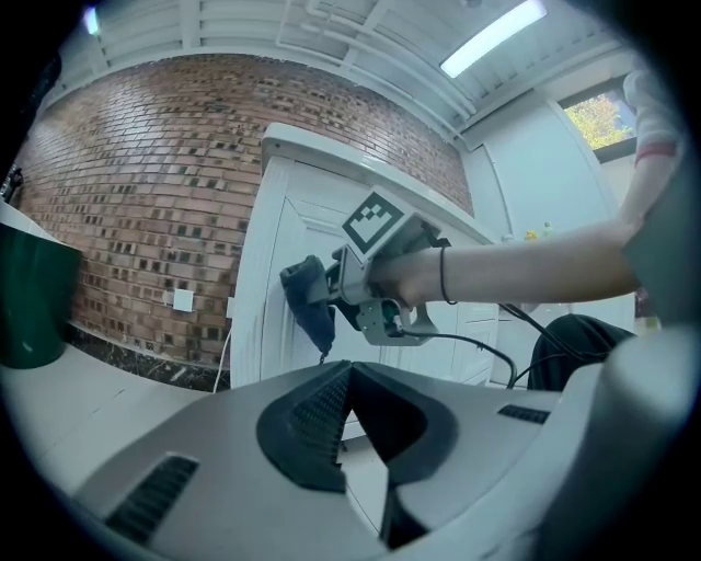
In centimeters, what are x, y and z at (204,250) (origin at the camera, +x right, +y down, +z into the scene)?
(-63.2, -11.7, 58.7)

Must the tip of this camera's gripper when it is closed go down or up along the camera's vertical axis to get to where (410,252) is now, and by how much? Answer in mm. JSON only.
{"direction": "up", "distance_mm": 78}

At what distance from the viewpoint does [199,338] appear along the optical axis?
21.42 inches

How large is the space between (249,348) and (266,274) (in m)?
0.131

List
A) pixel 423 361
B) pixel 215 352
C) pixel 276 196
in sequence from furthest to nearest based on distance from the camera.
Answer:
1. pixel 215 352
2. pixel 423 361
3. pixel 276 196

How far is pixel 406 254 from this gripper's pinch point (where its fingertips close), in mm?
101

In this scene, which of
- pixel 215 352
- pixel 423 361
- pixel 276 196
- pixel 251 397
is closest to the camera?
pixel 251 397

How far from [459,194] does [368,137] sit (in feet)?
3.954

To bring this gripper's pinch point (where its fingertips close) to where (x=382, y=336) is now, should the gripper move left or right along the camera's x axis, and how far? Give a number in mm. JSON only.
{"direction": "right", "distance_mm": 25}

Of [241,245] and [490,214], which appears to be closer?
[241,245]

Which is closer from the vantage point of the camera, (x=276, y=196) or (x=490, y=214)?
(x=276, y=196)

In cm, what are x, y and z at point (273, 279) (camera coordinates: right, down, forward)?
(-13.0, 0.5, 27.3)

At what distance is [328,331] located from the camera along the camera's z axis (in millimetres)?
234

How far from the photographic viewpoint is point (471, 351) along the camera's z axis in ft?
1.697

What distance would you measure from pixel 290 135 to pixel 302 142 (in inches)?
1.19

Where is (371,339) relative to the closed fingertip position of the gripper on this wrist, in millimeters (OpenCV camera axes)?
(15, 9, 49)

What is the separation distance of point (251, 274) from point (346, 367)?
236 mm

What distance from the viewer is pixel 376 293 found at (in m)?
0.157

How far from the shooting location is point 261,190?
0.894 feet

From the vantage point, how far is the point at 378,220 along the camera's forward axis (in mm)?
143

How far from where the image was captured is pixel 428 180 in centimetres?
129.9

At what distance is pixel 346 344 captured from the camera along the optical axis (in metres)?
0.323

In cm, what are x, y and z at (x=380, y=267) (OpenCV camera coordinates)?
(3.2, -0.9, 16.4)

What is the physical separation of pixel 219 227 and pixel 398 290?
0.817 m

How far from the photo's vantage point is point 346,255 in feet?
0.528

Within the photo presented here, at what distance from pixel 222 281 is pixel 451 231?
92.3cm

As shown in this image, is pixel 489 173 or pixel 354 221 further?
pixel 489 173
